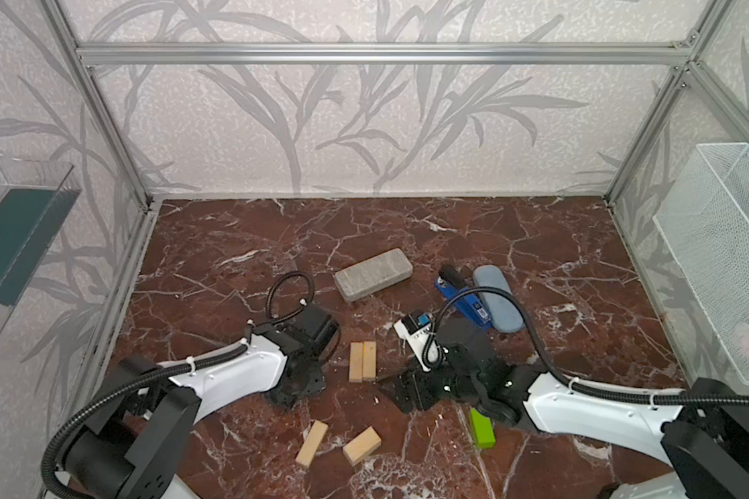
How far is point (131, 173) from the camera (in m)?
1.189
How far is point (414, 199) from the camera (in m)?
1.245
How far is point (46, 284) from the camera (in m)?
0.917
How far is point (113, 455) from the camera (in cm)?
45.4
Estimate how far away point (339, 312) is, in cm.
102.8
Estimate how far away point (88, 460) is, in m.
0.457
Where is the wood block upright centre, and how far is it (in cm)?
(355, 355), 95.3 cm
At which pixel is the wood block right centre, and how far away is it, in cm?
(369, 355), 95.6 cm
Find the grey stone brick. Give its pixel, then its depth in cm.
(355, 282), 103.9 cm
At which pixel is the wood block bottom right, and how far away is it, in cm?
(369, 440), 83.8 cm
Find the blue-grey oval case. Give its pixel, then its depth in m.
(507, 315), 0.997 m
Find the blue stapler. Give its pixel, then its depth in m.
(471, 305), 0.993 m
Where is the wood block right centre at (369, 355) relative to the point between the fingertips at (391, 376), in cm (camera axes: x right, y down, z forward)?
-3.8, -1.4, 9.7
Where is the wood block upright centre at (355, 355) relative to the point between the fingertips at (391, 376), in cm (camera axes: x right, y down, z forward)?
-6.4, -1.4, 9.4
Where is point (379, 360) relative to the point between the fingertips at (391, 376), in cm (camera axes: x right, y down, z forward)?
-1.8, -0.3, 9.8
